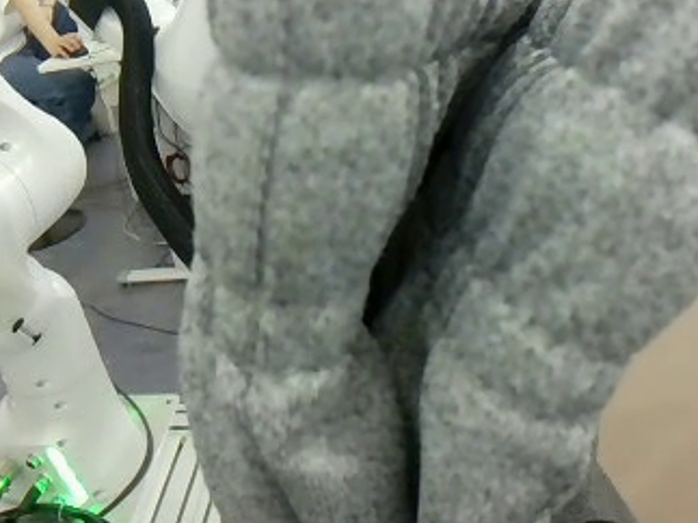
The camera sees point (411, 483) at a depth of 0.077 meters.
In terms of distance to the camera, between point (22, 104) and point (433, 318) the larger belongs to point (22, 104).
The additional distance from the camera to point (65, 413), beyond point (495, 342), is 0.701 meters.
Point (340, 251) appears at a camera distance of 0.067 meters.
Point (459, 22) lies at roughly 0.063 meters from the camera.
